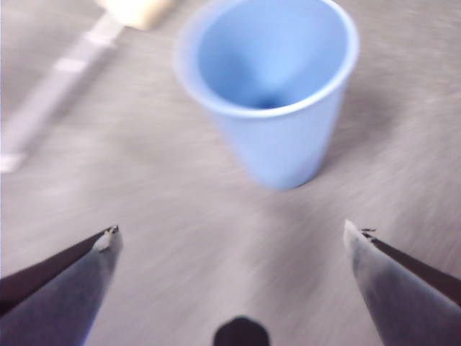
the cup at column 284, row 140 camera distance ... 17 cm.
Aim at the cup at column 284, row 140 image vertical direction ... Up.
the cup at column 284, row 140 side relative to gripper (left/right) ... Right.
